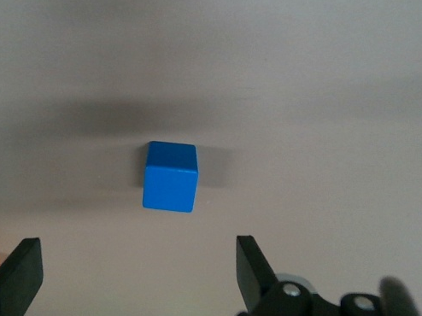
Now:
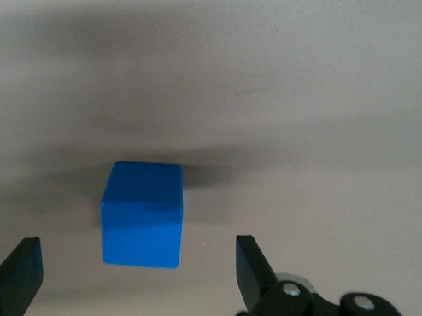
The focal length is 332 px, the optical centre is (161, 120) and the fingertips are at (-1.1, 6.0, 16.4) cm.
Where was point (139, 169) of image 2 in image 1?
[167, 146]
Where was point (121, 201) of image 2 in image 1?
[158, 165]
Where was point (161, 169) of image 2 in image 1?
[182, 147]
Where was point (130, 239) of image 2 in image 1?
[161, 191]
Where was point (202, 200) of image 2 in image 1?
[209, 169]
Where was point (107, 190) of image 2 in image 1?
[147, 159]
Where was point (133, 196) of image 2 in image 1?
[165, 163]
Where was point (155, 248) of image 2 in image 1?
[178, 198]
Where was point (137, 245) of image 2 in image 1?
[166, 195]
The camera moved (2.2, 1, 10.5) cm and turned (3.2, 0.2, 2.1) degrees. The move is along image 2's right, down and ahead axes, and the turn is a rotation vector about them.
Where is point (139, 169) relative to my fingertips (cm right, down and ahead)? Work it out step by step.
Match in image 1: (167, 146)
Lens distortion: small
Corrected for the turn = (167, 146) rotated by (-3.2, -0.2, -2.1) degrees = (167, 165)
Shift in x = 167 − 139 = 28 px
Pixels from centre = 167 − 161 = 6 px
Depth = (focal length × move right − pixels from centre × move ahead) ÷ shift = (332 × 2.2 − 6 × 10.5) ÷ 28 = (730.4 − 63) ÷ 28 = 667.4 ÷ 28 = 23.8 cm
Right of the camera = (x − centre x) × depth ÷ focal length = (139 − 161) × 23.8 ÷ 332 = -1.6 cm
Down from the camera = (y − centre y) × depth ÷ focal length = (169 − 120) × 23.8 ÷ 332 = 3.5 cm
Offset = (right, down, depth) − fingertips = (-1.6, 3.5, 23.8) − (-1.1, 6.0, 16.4) = (-0.5, -2.5, 7.4) cm
If I closed now, would that point be between the fingertips? no
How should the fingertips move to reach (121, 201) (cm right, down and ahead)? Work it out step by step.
Match in image 1: (158, 165)
Lens distortion: small
Corrected for the turn = (158, 165) rotated by (-3.2, -0.2, -2.1) degrees = (159, 184)
Shift in x = 159 − 121 = 38 px
Pixels from centre = 159 − 161 = -2 px
Depth = (focal length × move right − pixels from centre × move ahead) ÷ shift = (332 × 2.2 − (-2) × 10.5) ÷ 38 = (730.4 − (-21)) ÷ 38 = 751.4 ÷ 38 = 19.8 cm
Right of the camera = (x − centre x) × depth ÷ focal length = (121 − 161) × 19.8 ÷ 332 = -2.4 cm
Down from the camera = (y − centre y) × depth ÷ focal length = (201 − 120) × 19.8 ÷ 332 = 4.8 cm
Offset = (right, down, depth) − fingertips = (-2.4, 4.8, 19.8) − (-1.1, 6.0, 16.4) = (-1.3, -1.2, 3.4) cm
If I closed now, would that point be between the fingertips? no
